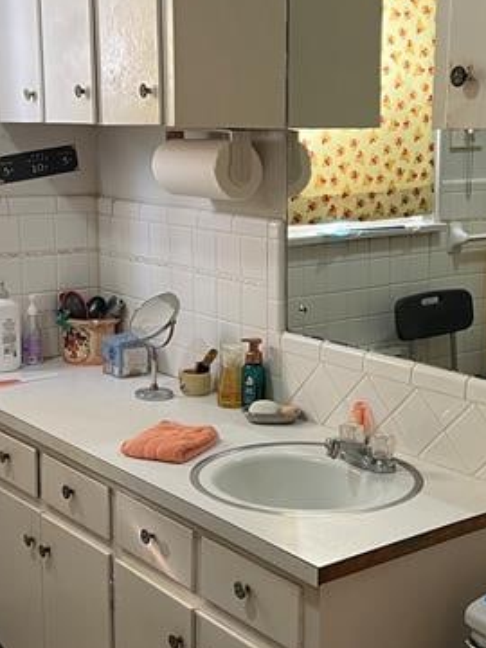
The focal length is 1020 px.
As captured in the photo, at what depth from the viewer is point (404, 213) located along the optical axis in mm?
2243

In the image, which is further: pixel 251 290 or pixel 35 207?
pixel 35 207

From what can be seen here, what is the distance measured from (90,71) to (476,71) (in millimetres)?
1297

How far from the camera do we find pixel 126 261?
125 inches

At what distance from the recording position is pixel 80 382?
291 cm

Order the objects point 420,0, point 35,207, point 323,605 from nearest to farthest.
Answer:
point 323,605, point 420,0, point 35,207

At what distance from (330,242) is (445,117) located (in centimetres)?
84

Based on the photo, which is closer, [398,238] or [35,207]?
[398,238]

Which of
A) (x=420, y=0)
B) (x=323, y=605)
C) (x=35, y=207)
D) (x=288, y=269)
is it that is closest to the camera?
(x=323, y=605)

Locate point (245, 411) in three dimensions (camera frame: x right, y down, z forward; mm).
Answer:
(8, 223, 2592)

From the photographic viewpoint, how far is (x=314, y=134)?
8.05ft

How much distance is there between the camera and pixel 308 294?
253 centimetres

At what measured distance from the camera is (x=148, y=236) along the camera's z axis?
306 centimetres

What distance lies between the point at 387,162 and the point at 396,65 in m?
0.21

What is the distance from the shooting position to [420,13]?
2140 mm

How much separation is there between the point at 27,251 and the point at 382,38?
141 cm

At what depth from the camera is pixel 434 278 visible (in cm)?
217

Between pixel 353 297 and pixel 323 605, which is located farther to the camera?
pixel 353 297

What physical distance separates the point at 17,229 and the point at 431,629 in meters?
1.87

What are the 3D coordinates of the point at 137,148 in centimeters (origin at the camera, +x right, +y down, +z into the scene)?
(-31, -52, 306)

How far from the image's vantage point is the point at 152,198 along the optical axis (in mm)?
3027

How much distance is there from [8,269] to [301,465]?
4.32ft

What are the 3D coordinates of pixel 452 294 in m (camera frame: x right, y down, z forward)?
(0.44, -0.06, 2.13)
